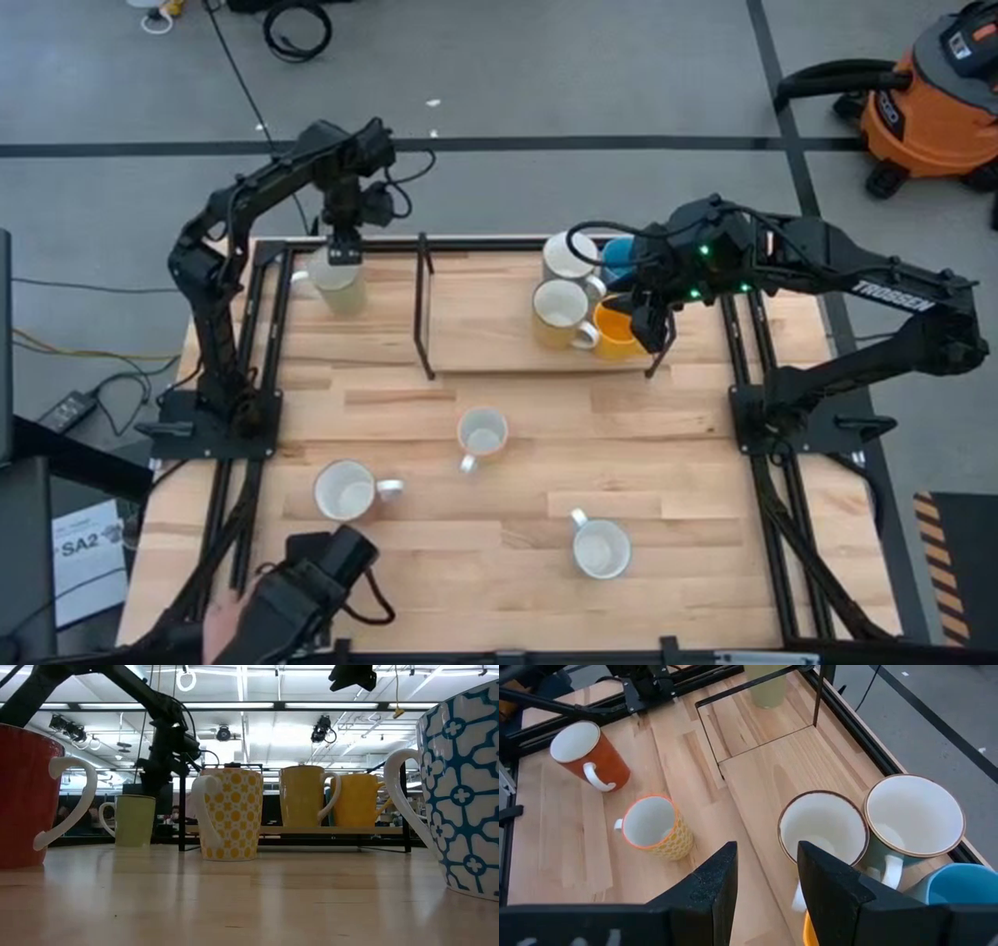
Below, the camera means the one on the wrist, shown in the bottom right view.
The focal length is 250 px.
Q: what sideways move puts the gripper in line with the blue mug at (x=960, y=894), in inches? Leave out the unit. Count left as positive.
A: -9.4
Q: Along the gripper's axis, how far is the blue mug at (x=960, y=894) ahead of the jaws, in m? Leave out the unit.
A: 0.141
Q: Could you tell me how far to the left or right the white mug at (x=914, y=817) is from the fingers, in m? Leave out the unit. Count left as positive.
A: -0.165
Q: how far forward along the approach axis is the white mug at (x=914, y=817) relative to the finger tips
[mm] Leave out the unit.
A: 147
